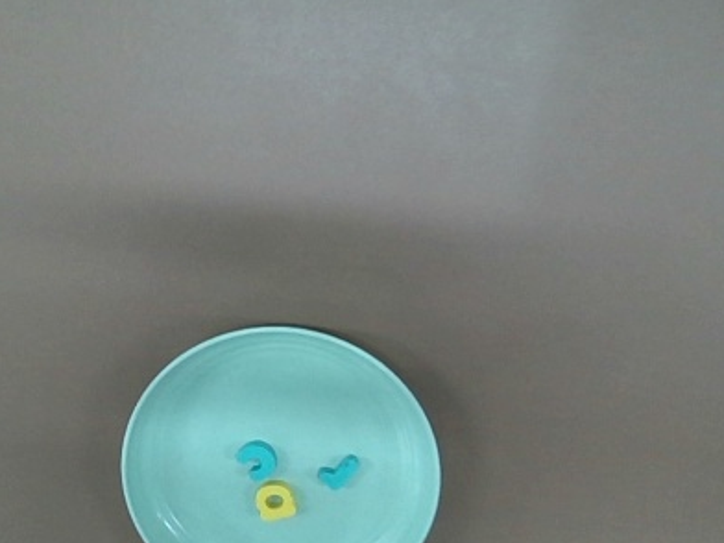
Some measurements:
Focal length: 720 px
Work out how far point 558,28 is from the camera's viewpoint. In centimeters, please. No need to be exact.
Estimated at 41 centimeters.
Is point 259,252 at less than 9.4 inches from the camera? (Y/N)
N
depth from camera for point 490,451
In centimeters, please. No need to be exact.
It's about 46 centimeters away.
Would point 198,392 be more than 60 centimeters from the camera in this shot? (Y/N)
N
